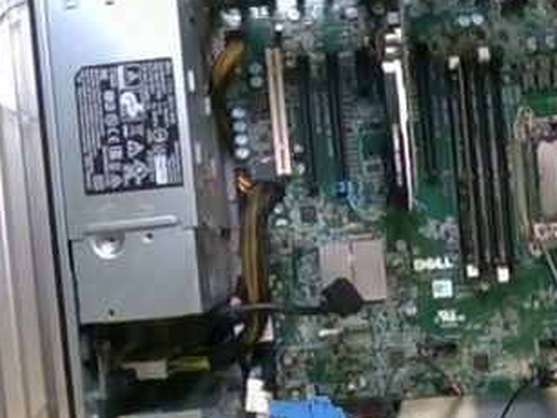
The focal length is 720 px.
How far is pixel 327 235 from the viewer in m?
0.504

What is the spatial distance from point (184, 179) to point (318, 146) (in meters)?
0.168

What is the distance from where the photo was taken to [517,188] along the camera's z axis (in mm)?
500

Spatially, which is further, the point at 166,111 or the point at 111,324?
the point at 111,324

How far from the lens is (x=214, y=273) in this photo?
0.406 m

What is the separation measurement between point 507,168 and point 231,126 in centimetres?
19.3

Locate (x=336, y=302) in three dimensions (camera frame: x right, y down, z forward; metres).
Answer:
(0.036, 0.058, 0.438)

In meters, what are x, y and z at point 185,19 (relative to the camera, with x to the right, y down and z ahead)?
(-0.050, -0.101, 0.394)

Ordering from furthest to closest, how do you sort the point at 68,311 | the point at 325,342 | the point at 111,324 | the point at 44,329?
the point at 44,329 → the point at 325,342 → the point at 111,324 → the point at 68,311

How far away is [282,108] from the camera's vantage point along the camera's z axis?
0.495 metres

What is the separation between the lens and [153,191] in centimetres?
36.0

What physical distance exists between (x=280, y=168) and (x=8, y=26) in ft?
0.778

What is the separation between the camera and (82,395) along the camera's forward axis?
35.2cm

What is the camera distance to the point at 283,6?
517 millimetres

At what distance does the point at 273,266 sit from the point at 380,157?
10.7 centimetres

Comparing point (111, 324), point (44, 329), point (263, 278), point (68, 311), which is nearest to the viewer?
point (68, 311)

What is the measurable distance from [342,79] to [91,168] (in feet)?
0.702

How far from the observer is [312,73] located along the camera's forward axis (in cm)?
51.0

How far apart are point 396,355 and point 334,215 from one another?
0.352ft

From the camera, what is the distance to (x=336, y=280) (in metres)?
0.452

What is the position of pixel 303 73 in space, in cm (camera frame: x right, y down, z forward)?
(1.7, -9.2, 50.3)

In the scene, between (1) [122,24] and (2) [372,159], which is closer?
(1) [122,24]

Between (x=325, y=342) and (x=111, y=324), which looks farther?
(x=325, y=342)
